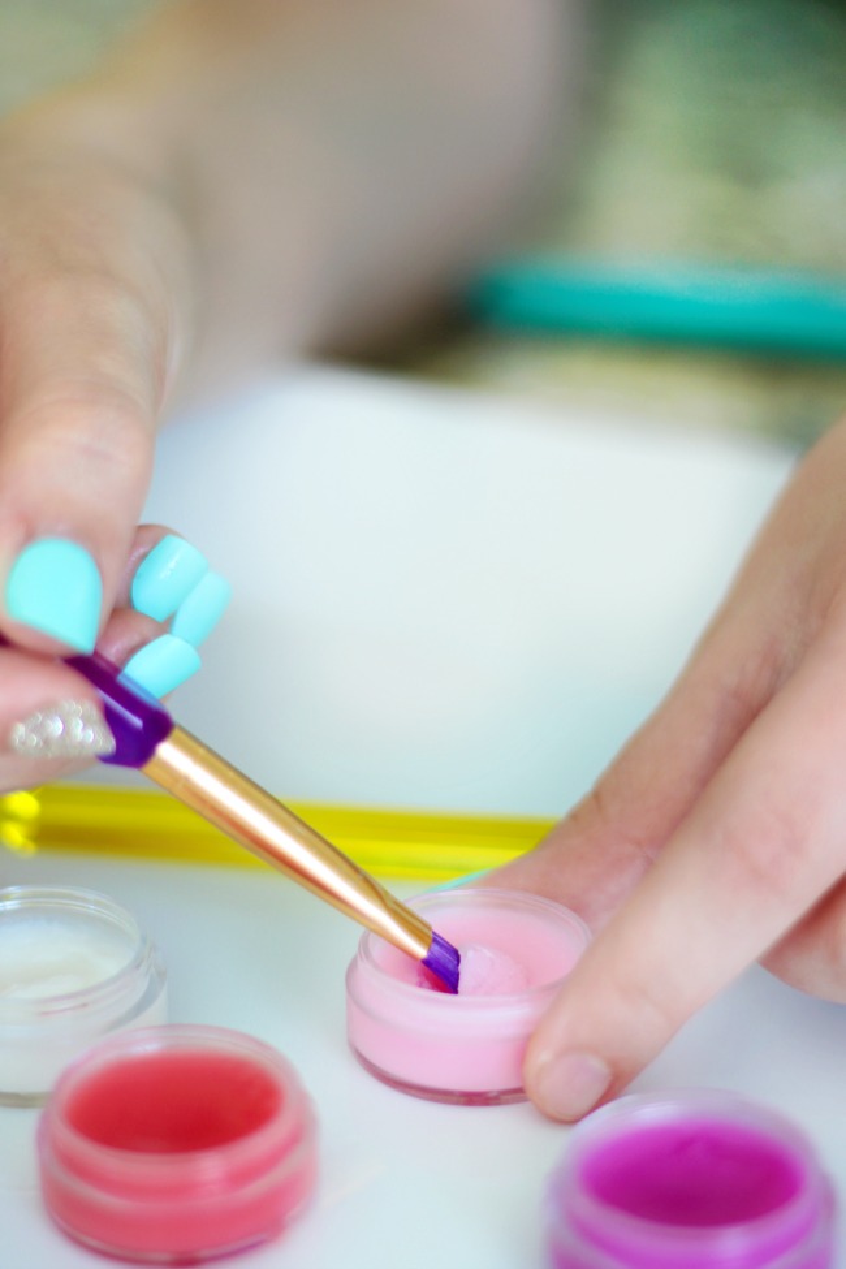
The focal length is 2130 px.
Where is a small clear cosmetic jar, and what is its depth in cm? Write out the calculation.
Pixel: (482, 1005)
Edges: (372, 1073), (565, 909)
Apparent size = sqrt((565 - 372)**2 + (1073 - 909)**2) = 253 px
Real size ~ 2.8 cm
Distance from the camera = focal length * real size / apparent size = 2130 * 2.8 / 253 = 23.6 cm
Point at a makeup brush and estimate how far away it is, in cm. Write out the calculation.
Pixel: (254, 816)
Edges: (70, 664), (457, 976)
Apparent size = sqrt((457 - 70)**2 + (976 - 664)**2) = 497 px
Real size ~ 5.4 cm
Distance from the camera = focal length * real size / apparent size = 2130 * 5.4 / 497 = 23.1 cm
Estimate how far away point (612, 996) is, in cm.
23.0
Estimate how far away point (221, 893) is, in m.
0.281
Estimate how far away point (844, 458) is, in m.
0.278
